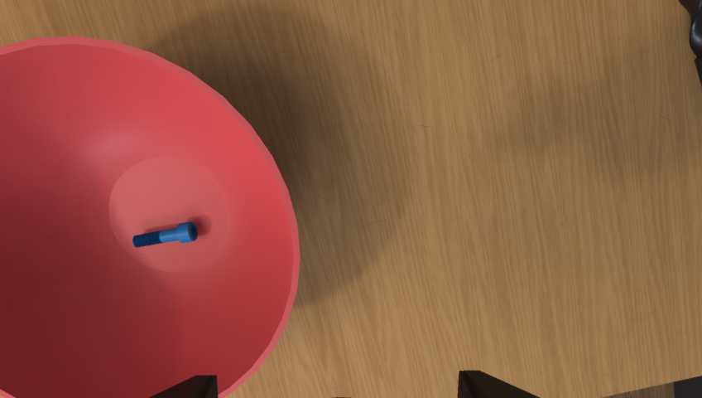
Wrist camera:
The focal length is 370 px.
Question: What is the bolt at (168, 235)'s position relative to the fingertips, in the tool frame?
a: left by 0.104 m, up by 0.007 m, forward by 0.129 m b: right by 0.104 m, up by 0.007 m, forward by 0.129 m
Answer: a

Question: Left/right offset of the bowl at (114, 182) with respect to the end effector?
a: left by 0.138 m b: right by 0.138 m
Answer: a

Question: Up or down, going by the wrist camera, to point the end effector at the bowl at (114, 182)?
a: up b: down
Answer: a

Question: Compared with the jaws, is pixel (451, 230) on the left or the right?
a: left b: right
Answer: b

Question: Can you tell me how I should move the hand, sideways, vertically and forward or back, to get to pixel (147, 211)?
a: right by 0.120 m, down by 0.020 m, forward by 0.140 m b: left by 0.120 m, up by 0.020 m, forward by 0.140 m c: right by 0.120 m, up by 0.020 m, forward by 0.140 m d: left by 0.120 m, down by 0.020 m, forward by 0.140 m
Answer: b

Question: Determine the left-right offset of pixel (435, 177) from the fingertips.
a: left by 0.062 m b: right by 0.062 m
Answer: b

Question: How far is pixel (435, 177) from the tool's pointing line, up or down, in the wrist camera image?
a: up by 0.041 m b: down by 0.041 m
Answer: a

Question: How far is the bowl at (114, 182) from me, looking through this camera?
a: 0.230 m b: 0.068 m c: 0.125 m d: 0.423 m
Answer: a

